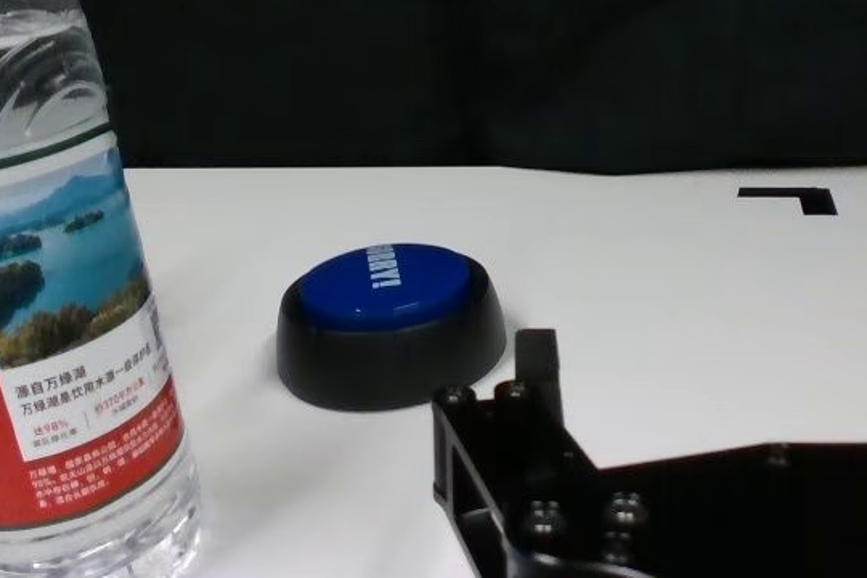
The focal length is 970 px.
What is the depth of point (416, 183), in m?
0.583
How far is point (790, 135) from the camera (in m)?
0.544
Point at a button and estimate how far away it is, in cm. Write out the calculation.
Location: (387, 313)
Edge pixels: (278, 328), (504, 328)
Apparent size = 504 - 278 = 226 px
Actual size ~ 8.4 cm
Depth = focal length * actual size / apparent size = 970 * 8.4 / 226 = 36.1 cm
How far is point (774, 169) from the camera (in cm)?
55.9
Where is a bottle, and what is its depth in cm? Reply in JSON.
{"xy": [63, 289], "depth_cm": 22.4}
